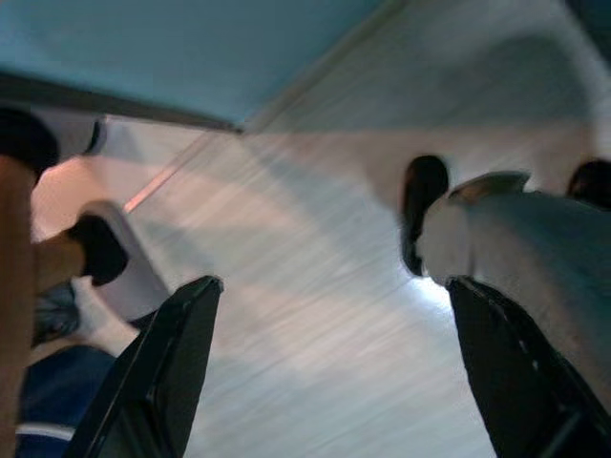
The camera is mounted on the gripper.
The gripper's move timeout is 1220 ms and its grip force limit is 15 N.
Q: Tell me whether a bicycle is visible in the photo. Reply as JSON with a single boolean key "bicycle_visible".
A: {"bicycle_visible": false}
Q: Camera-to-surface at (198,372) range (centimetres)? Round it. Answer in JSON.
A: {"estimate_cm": 9}
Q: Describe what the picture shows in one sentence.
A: A blurry downward view shows two dark gripper fingers over a pale floor, with people's feet and legs at the left and right and a light blue surface at the top.
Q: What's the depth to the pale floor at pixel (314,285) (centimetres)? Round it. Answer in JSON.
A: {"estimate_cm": 64}
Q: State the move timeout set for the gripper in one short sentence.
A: The move timeout is 1220 ms.
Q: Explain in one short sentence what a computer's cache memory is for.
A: Cache memory keeps frequently used data close to the processor so it can be reached quickly.
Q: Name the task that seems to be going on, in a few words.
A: moving a gripper above the floor
